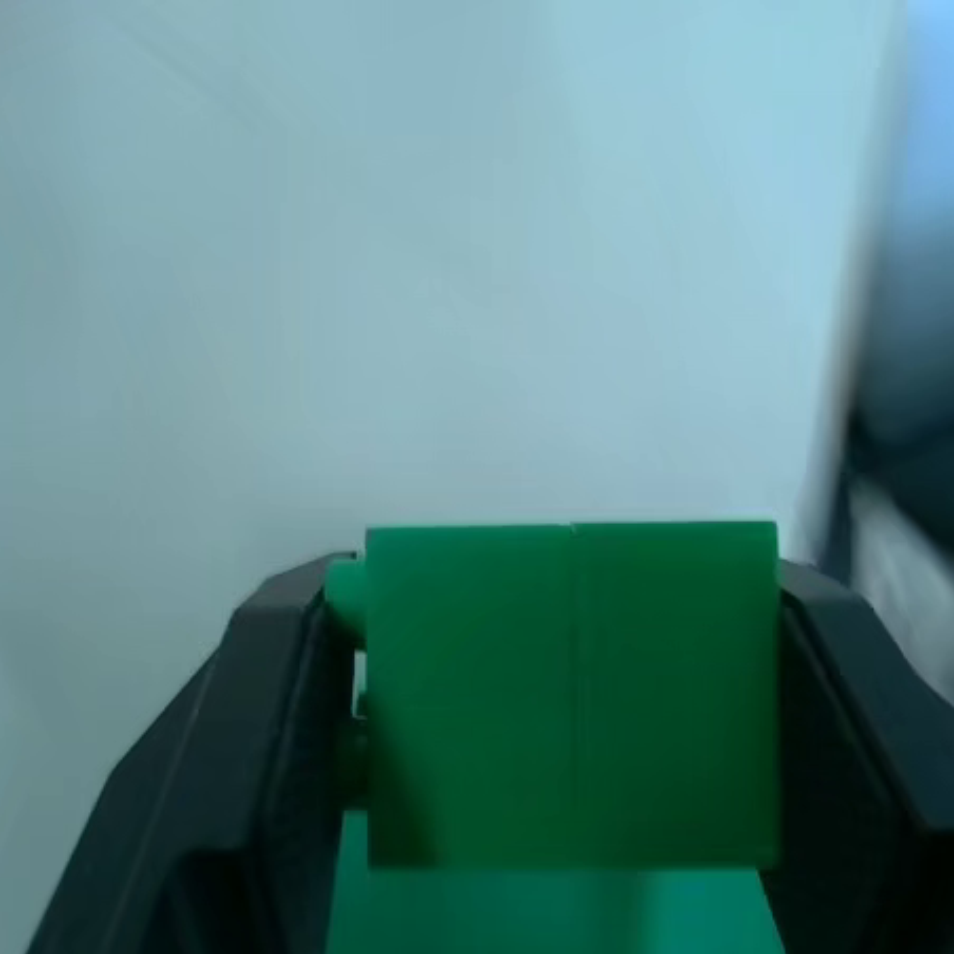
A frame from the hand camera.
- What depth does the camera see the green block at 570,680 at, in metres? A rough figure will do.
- 0.08 metres.
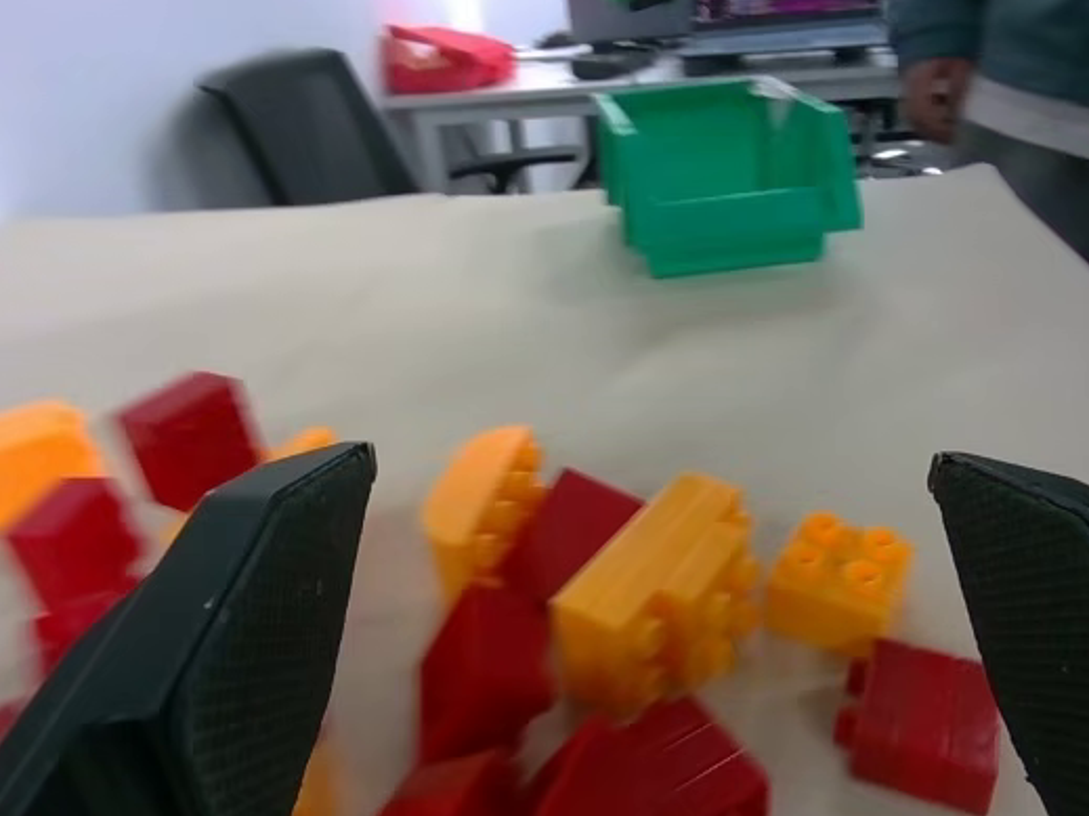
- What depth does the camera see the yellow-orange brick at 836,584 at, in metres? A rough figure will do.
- 0.23 metres.
